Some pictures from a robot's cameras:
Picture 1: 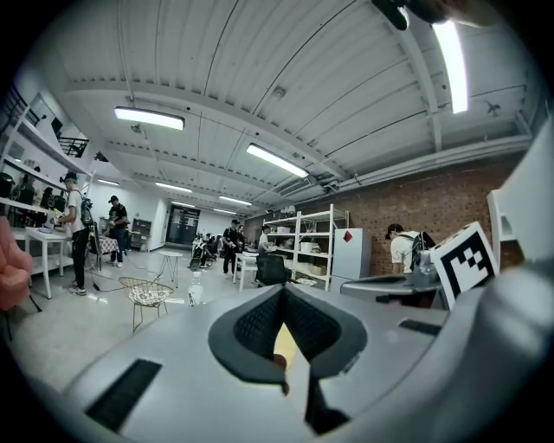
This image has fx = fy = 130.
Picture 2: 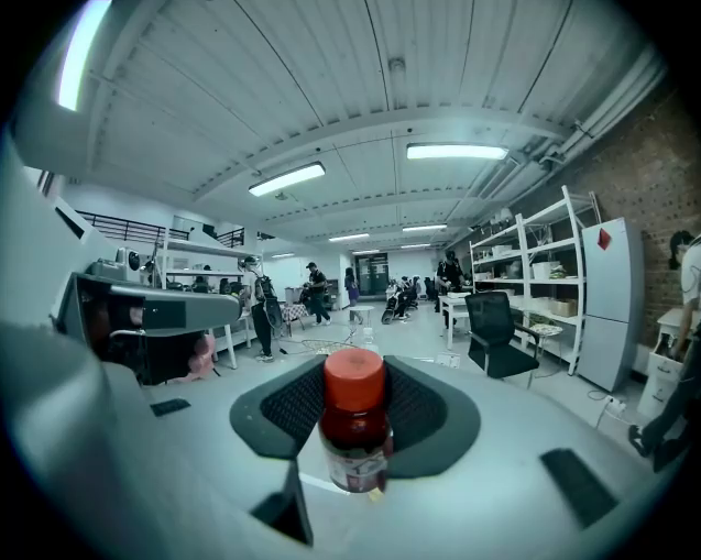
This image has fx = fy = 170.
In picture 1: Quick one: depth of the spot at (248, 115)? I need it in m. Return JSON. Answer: {"estimate_m": 1.53}
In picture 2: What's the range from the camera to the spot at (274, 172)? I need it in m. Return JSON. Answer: {"estimate_m": 2.21}
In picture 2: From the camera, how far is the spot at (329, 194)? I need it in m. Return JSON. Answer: {"estimate_m": 3.10}
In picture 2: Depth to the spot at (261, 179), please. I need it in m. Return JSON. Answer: {"estimate_m": 2.32}
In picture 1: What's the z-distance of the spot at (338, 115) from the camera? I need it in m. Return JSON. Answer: {"estimate_m": 1.43}
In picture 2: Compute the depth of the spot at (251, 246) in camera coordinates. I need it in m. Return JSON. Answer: {"estimate_m": 3.87}
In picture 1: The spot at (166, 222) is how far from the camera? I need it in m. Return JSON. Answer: {"estimate_m": 4.83}
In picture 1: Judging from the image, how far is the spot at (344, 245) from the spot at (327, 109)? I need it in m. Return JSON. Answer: {"estimate_m": 2.11}
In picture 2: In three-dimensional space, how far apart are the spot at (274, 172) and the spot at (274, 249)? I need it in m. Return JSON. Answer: {"estimate_m": 4.10}
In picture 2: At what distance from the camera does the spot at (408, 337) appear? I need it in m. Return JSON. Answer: {"estimate_m": 3.12}
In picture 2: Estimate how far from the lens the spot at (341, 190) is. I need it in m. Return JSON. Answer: {"estimate_m": 3.00}
